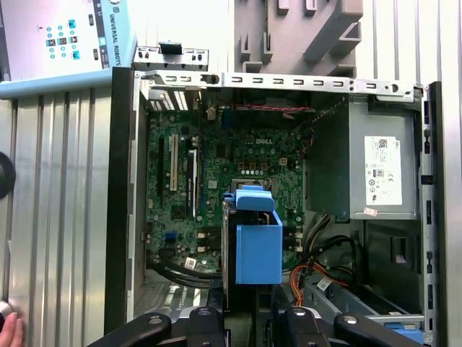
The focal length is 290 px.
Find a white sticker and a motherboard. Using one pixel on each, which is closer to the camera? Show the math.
White sticker: at (382, 150), depth ≈ 32.3 cm
Motherboard: at (253, 150), depth ≈ 45.5 cm
Compare the depths: 32.3 < 45.5
Closer to the camera: white sticker
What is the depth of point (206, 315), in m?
0.108
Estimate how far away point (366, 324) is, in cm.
10.2
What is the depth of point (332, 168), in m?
0.365
